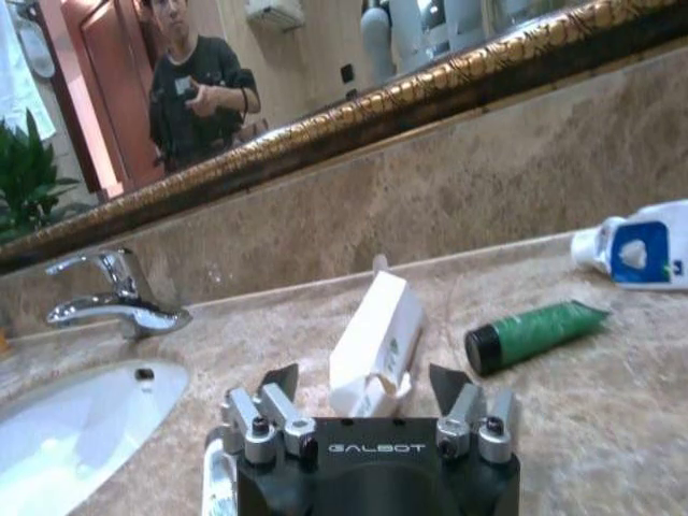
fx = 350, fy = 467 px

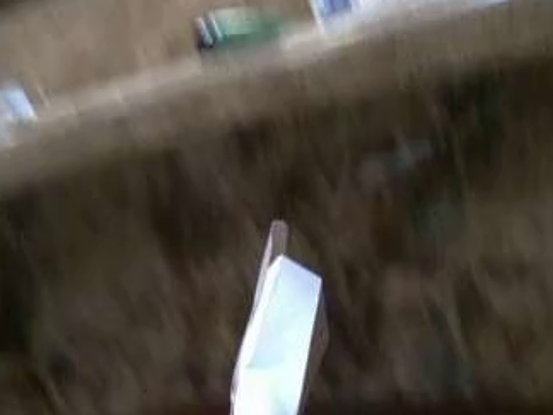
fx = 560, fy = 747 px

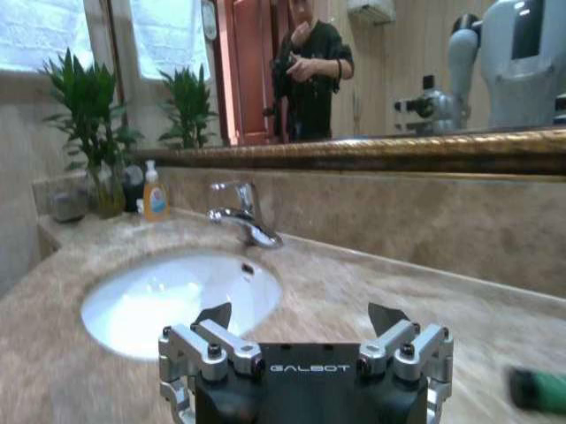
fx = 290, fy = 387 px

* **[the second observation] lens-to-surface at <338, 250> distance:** 39.8 cm.
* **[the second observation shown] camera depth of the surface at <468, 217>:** 37.7 cm.
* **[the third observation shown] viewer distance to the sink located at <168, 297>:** 59.3 cm.
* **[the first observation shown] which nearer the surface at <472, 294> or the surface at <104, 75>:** The surface at <472, 294>.
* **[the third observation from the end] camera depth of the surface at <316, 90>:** 282.4 cm.
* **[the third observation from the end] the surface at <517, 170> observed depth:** 40.7 cm.
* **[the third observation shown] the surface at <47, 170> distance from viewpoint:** 133.5 cm.
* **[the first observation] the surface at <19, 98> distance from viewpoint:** 129.1 cm.
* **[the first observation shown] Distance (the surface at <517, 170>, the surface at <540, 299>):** 14.4 cm.
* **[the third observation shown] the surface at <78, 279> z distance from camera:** 62.6 cm.
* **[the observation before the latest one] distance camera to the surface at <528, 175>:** 36.2 cm.
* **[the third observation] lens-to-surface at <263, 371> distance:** 12.4 cm.
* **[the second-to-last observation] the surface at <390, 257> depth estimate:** 39.3 cm.
